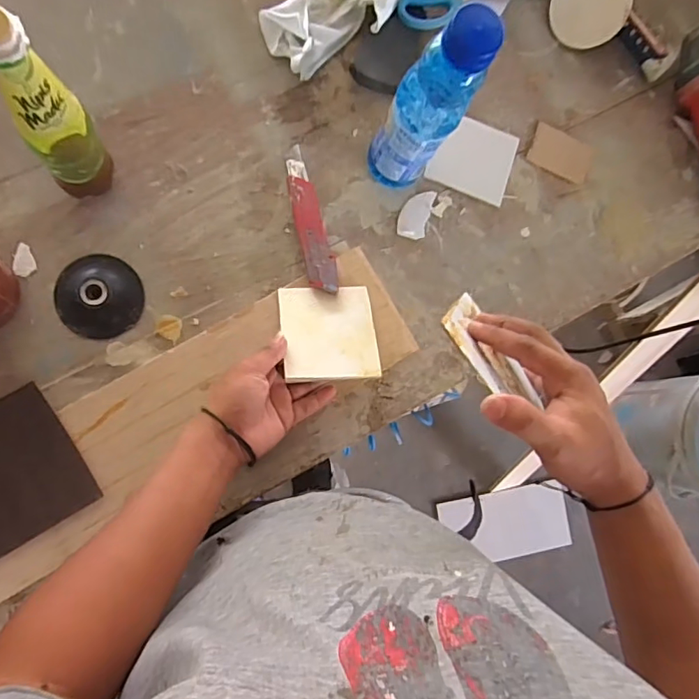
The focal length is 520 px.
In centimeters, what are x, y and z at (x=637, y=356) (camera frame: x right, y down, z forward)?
(48.7, 1.4, 91.5)

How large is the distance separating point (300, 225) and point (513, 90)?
0.312 meters

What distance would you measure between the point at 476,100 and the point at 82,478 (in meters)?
0.596

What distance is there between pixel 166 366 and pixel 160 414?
49 millimetres

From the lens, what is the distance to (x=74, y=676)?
300mm

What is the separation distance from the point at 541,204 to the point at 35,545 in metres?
0.645

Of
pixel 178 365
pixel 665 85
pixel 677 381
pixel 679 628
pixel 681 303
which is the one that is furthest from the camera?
pixel 677 381

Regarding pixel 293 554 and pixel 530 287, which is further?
pixel 530 287

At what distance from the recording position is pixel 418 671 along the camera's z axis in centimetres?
23.7

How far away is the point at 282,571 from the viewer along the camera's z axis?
325 millimetres

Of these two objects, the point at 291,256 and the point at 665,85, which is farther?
the point at 665,85

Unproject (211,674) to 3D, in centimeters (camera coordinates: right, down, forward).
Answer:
(-5.8, 13.8, 21.1)

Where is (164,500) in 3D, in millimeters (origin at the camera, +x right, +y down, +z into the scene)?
(-141, 115, 384)

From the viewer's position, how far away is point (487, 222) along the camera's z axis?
613 mm

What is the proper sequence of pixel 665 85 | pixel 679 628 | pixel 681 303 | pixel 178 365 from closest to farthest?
pixel 679 628 < pixel 178 365 < pixel 665 85 < pixel 681 303

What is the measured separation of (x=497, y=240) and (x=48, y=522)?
0.553 meters

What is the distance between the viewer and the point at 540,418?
328 mm

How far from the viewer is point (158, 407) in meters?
0.508

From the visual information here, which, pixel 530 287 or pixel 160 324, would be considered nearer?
pixel 160 324

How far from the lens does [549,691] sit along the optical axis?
21.7 centimetres

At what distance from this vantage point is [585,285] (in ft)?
2.044

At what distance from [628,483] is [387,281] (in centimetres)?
31.5

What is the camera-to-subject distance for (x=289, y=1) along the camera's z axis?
1.899 ft
